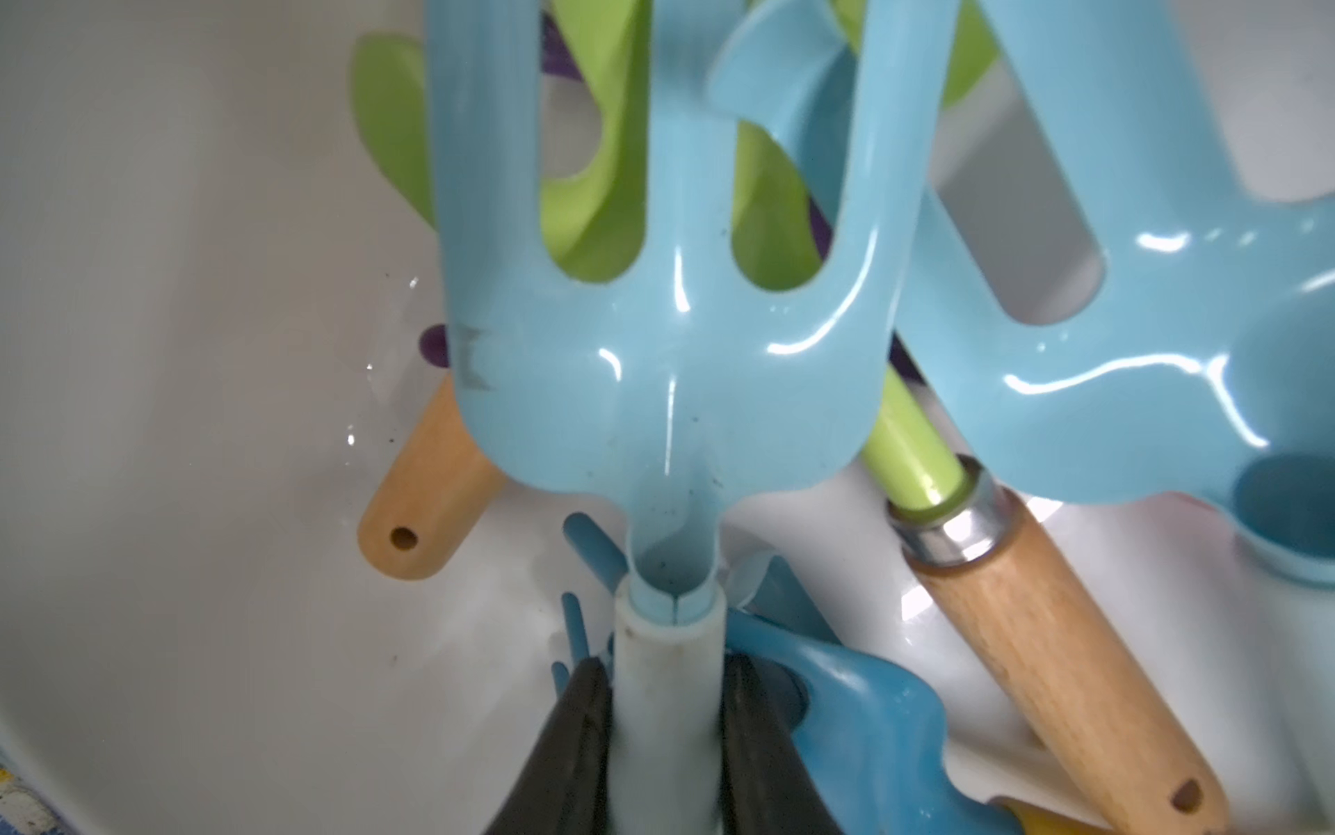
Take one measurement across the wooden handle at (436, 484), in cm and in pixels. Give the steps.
Actual span ≈ 2.1 cm
Edge pixels: (395, 460), (482, 512)
Span in pixels = √((482 - 395)² + (512 - 460)²) = 101 px
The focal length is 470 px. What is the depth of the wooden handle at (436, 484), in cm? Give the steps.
Depth = focal length · actual span / span in pixels = 470 · 2.1 / 101 = 9.8 cm
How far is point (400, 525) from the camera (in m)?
0.10
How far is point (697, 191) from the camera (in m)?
0.06
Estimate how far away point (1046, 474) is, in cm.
7.7
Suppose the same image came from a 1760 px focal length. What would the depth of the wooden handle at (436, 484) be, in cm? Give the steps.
Depth = focal length · actual span / span in pixels = 1760 · 2.1 / 101 = 36.6 cm
